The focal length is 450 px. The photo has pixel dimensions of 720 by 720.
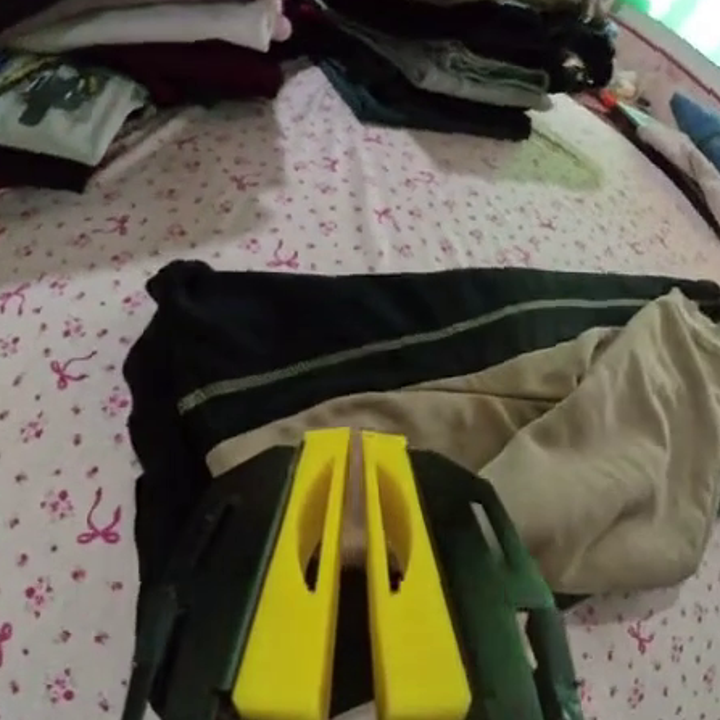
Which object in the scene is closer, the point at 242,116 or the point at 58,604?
the point at 58,604

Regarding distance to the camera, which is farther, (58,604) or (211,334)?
(211,334)

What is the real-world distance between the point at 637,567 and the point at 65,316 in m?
0.476

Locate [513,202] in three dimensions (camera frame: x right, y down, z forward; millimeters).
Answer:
(199, -213, 567)

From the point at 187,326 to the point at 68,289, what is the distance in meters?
0.135

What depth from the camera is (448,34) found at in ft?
1.691

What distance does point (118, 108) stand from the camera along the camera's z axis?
373 millimetres

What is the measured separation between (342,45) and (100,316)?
1.940 feet

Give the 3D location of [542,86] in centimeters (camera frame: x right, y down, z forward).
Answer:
(28.3, -44.2, 62.4)

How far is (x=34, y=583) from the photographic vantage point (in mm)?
209

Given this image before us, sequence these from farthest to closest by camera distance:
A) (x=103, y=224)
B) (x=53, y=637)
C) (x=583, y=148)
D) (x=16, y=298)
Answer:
(x=583, y=148) > (x=103, y=224) > (x=16, y=298) > (x=53, y=637)

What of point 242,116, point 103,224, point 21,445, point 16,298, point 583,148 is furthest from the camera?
point 583,148

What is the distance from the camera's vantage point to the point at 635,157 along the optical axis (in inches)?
34.16

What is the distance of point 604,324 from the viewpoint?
416 millimetres

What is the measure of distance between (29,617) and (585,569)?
1.190 ft

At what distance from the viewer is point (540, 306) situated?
39.4cm

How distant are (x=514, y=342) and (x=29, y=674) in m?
0.421

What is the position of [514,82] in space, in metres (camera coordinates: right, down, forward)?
(0.229, -0.425, 0.603)

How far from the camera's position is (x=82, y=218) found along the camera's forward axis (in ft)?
1.248

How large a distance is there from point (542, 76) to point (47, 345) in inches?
29.25

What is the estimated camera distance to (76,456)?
0.261 m

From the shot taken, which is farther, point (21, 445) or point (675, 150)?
point (675, 150)

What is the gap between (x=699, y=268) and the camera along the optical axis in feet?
2.168
